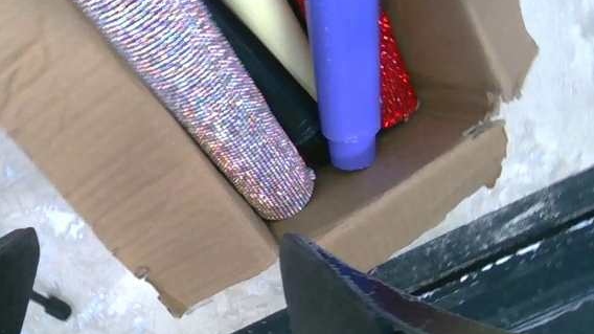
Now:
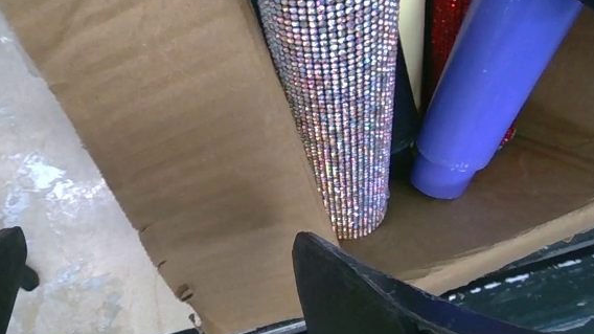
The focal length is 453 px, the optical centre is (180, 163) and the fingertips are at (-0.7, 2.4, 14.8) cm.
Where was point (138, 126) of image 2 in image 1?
[69, 147]
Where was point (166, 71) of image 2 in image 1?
[78, 107]
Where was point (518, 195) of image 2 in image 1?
[411, 153]
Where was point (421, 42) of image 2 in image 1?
[304, 49]
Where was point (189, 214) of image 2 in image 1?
[124, 207]
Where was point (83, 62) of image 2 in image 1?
[24, 113]
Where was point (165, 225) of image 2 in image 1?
[110, 218]
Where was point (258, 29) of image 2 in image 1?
[128, 66]
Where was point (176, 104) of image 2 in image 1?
[91, 128]
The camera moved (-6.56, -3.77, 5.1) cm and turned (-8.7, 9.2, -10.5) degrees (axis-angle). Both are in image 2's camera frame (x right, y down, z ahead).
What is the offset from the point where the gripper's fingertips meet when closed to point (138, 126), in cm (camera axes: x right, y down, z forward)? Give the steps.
In image 1: (69, 147)
Lens distortion: small
Corrected for the turn = (69, 147) rotated by (8.7, -9.2, 10.5) degrees = (-3, 46)
Parallax in x = -3 - 138 = -141 px
Pixels from centre = -3 - 180 = -183 px
Depth = (focal length * move right - pixels from centre * move ahead) / parallax = (453 * (-6.56) - (-183) * 5.1) / (-141) = (-2971.68 - (-933.3)) / (-141) = -2038.38 / (-141) = 14.5 cm
Right of the camera = (x - centre x) * depth / focal length = (138 - 180) * 14.5 / 453 = -1.3 cm
Down from the camera = (y - centre y) * depth / focal length = (126 - 163) * 14.5 / 453 = -1.2 cm
From the fingertips = (right, down, depth) - fingertips = (-1.3, -1.2, 14.5) - (-0.7, 2.4, 14.8) = (-0.6, -3.6, -0.3) cm
Is that point where the fingertips would close? no
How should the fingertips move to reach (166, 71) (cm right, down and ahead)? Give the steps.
In image 1: (78, 107)
Lens distortion: small
Corrected for the turn = (78, 107) rotated by (8.7, -9.2, 10.5) degrees = (13, 4)
Parallax in x = 13 - 166 = -153 px
Pixels from centre = 13 - 180 = -167 px
Depth = (focal length * move right - pixels from centre * move ahead) / parallax = (453 * (-6.56) - (-167) * 5.1) / (-153) = (-2971.68 - (-851.7)) / (-153) = -2119.98 / (-153) = 13.9 cm
Right of the camera = (x - centre x) * depth / focal length = (166 - 180) * 13.9 / 453 = -0.4 cm
Down from the camera = (y - centre y) * depth / focal length = (71 - 163) * 13.9 / 453 = -2.8 cm
From the fingertips = (right, down, depth) - fingertips = (-0.4, -2.8, 13.9) - (-0.7, 2.4, 14.8) = (0.3, -5.2, -0.9) cm
Is that point where the fingertips would close? no
